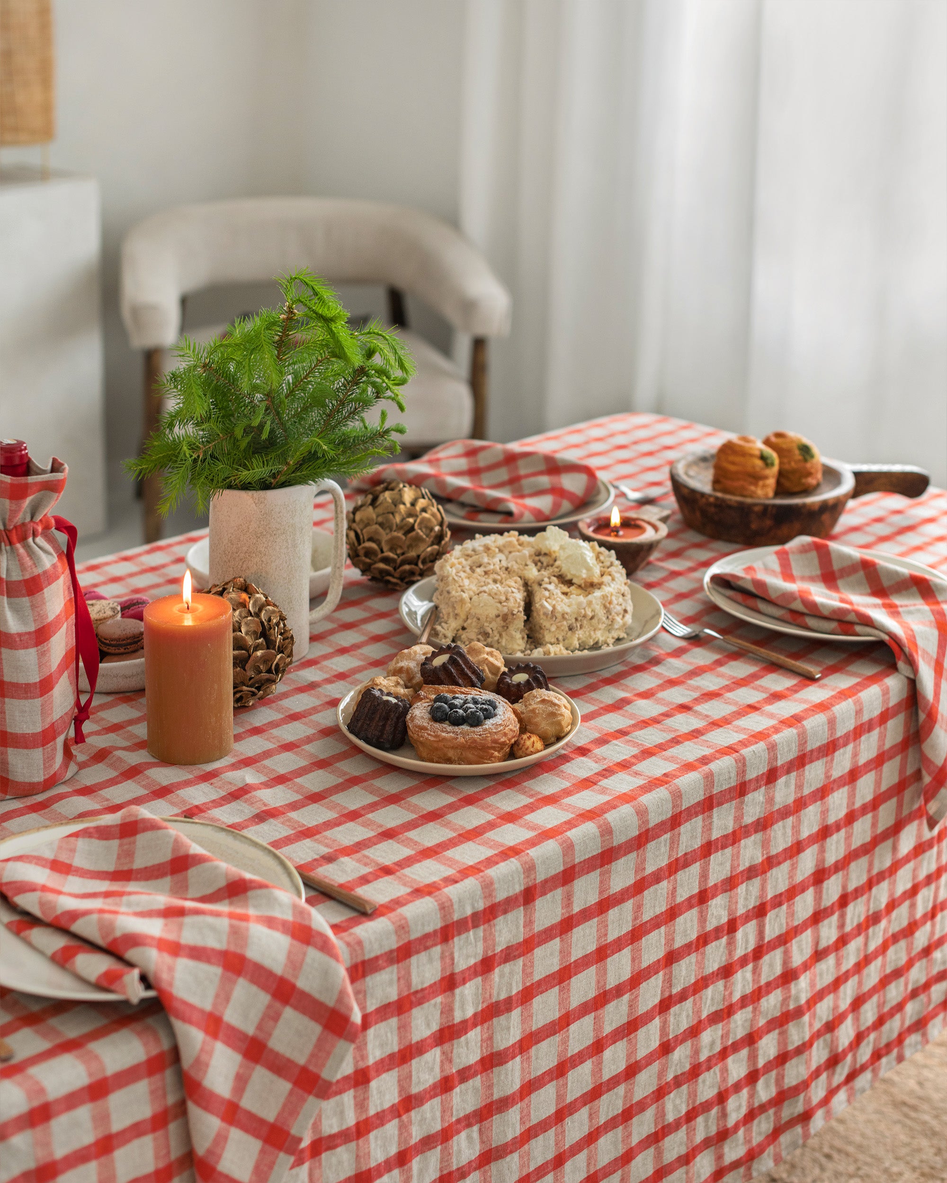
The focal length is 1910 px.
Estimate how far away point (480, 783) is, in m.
1.61
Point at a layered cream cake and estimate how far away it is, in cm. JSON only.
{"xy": [531, 595], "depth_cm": 181.2}
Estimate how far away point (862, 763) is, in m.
1.79
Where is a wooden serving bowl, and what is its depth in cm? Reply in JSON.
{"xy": [785, 507], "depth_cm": 209.0}
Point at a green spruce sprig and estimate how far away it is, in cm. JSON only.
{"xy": [277, 400], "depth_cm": 172.0}
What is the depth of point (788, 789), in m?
1.72
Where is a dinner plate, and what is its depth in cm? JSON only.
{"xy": [561, 660], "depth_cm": 176.7}
